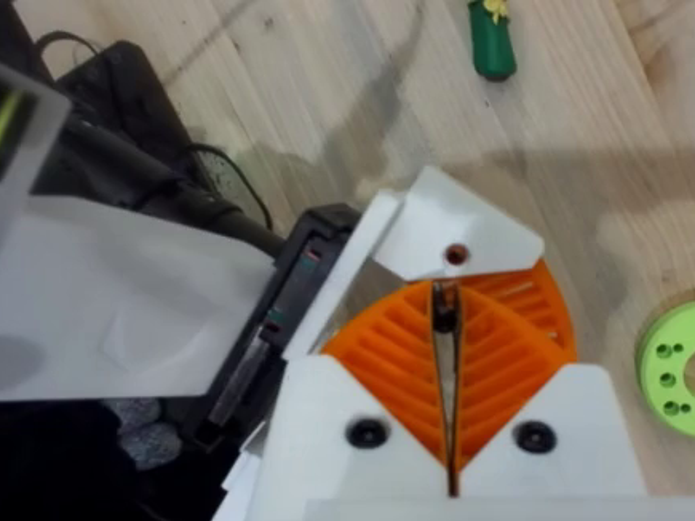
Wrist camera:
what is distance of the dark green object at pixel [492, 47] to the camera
Somewhere near 33.8 centimeters.

